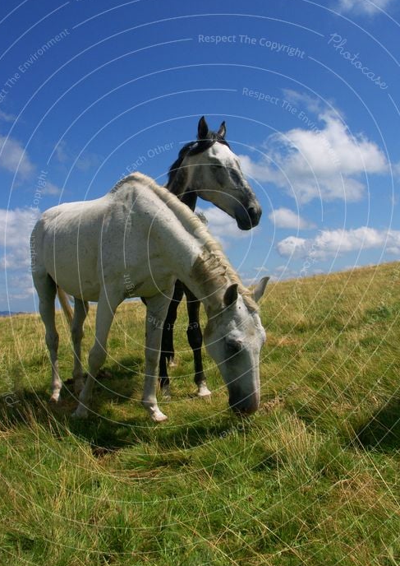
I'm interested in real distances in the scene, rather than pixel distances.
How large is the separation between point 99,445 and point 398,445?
11.0 ft

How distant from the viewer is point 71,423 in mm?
5732

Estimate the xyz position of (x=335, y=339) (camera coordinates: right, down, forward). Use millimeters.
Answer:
(2538, 1046, 7600)

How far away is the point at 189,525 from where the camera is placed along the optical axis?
3.22m

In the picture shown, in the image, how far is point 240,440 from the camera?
14.2 ft

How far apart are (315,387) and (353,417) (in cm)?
102

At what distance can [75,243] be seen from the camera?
21.6ft

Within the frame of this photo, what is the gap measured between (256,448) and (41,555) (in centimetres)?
211

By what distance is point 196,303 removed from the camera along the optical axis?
23.6ft

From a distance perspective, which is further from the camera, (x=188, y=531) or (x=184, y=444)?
(x=184, y=444)

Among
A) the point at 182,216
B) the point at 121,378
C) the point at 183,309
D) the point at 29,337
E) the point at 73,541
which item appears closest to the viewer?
the point at 73,541

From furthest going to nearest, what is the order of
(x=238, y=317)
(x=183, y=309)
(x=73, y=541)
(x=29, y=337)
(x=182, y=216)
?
(x=183, y=309)
(x=29, y=337)
(x=182, y=216)
(x=238, y=317)
(x=73, y=541)

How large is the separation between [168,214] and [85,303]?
3.57 m

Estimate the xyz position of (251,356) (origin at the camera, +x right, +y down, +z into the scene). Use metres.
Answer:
(0.57, 0.81, 4.52)

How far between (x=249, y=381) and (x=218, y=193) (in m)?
3.31

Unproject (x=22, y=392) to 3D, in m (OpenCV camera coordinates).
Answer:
(-3.15, 1.92, 7.23)

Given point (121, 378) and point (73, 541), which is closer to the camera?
point (73, 541)

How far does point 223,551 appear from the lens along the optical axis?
9.46 feet

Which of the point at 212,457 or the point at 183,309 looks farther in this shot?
the point at 183,309

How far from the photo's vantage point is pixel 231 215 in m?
6.60

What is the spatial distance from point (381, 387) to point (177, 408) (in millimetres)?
2831

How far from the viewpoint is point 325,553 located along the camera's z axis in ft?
9.02

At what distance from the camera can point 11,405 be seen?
6536 millimetres
